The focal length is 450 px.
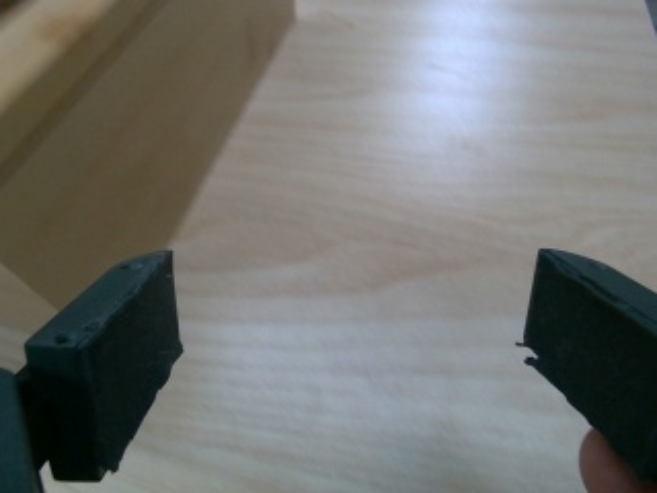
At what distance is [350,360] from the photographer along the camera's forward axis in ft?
0.500

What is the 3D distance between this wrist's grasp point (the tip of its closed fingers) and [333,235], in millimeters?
70

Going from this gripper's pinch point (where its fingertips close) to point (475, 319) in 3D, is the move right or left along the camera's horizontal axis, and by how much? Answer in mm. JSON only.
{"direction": "right", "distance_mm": 46}

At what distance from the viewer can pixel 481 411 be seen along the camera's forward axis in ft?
0.464

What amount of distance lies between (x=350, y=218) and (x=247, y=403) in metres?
0.083

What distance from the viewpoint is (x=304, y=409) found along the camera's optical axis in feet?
0.472

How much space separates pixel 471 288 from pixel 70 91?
14.3 cm

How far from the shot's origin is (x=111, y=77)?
13.3cm

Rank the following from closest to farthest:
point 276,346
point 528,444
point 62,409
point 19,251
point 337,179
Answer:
point 62,409 → point 19,251 → point 528,444 → point 276,346 → point 337,179

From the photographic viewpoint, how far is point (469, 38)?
0.256 meters

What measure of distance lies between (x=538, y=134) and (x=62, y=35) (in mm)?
193

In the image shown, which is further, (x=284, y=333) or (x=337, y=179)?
(x=337, y=179)

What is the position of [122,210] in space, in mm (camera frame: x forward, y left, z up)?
(153, 72, 12)

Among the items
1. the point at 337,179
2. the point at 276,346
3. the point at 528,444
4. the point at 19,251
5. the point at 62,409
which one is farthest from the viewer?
the point at 337,179

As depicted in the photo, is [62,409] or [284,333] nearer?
[62,409]

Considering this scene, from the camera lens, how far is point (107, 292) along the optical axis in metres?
0.074

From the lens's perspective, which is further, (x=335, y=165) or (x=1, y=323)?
(x=335, y=165)

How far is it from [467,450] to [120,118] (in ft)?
0.491

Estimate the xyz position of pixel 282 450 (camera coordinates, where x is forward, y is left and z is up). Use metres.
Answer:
(0.137, 0.014, -0.063)

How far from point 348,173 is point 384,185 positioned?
0.018 m

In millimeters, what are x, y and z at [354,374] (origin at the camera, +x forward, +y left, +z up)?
(150, -9, -43)

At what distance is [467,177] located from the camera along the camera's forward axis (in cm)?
19.6

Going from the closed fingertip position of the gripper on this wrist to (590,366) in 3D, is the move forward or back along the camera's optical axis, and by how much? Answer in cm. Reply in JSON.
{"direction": "back", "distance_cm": 3.8}

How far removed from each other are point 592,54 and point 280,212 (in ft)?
0.629

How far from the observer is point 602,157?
20.0 cm

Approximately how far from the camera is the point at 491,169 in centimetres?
19.9

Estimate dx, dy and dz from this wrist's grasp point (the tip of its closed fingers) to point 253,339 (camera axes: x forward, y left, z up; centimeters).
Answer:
(4.5, 3.2, -2.7)
